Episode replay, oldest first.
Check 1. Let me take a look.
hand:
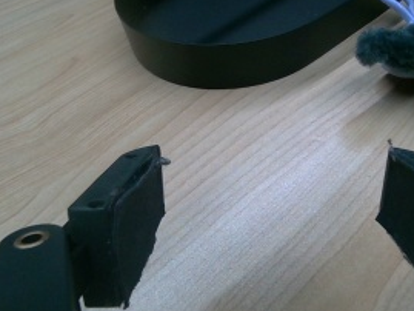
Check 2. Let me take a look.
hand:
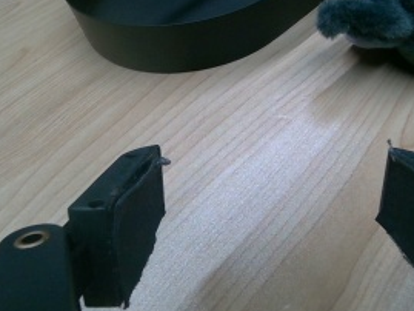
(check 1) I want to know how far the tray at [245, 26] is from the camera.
Roughly 228 millimetres from the viewpoint.
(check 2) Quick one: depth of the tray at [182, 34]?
About 173 millimetres.
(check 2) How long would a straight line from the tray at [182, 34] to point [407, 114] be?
Looks like 118 millimetres.
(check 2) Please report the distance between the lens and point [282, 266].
It's 122 millimetres away.
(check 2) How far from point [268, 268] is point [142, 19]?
177 millimetres
